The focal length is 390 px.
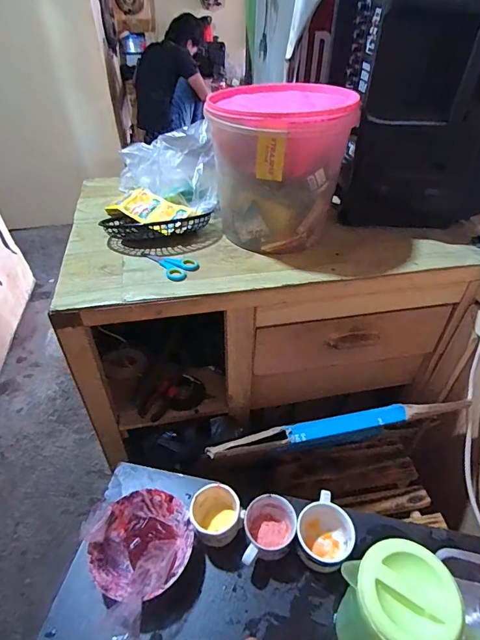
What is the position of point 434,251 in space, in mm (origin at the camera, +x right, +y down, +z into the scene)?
(376, -133, 758)

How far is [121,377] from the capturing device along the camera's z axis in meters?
0.93

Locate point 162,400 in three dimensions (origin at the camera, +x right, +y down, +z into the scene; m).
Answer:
(-0.173, 0.182, 0.880)

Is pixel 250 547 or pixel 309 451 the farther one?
pixel 309 451

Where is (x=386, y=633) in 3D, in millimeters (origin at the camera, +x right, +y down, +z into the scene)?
(153, 327, 408)

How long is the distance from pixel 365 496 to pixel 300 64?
1.16m

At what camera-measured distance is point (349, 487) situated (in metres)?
0.86

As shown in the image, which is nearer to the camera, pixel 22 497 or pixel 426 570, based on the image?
pixel 426 570

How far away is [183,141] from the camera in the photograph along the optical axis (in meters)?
0.81

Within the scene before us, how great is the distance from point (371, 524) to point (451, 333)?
430 mm

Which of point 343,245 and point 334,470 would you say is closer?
point 343,245

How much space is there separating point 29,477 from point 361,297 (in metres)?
1.50

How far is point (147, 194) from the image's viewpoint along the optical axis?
0.85 meters

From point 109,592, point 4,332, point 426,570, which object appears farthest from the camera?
point 4,332

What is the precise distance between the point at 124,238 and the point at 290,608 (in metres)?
0.70

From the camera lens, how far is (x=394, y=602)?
1.379ft

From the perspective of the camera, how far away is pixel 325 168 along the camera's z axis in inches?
25.77

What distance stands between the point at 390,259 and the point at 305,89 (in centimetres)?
37.4

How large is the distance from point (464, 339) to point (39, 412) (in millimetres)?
1736

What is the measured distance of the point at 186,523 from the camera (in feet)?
2.05

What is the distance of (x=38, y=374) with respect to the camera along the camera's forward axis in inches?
76.49

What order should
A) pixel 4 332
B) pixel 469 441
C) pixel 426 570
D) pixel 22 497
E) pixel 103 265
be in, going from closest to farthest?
pixel 426 570 < pixel 103 265 < pixel 469 441 < pixel 22 497 < pixel 4 332

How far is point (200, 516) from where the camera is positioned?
64.7 cm
